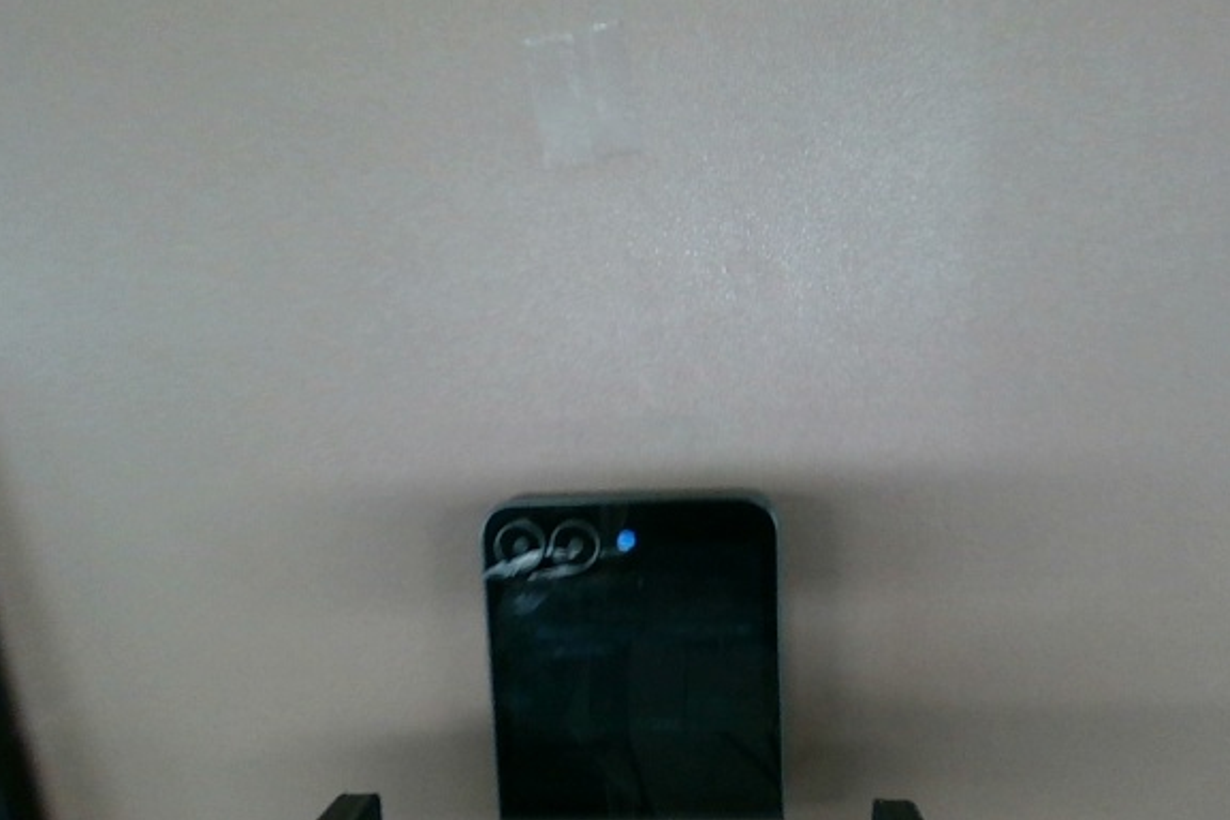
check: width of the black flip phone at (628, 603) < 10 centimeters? Yes.
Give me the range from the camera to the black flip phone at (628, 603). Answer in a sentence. The distance between the camera and the black flip phone at (628, 603) comes out to 19.0 centimeters.
